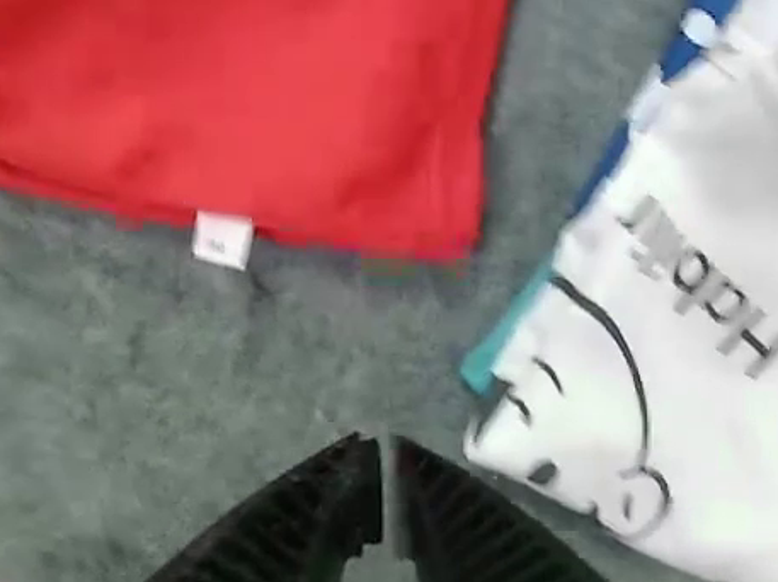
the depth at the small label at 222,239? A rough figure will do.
Roughly 9 inches.
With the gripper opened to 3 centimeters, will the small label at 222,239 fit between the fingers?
Yep.
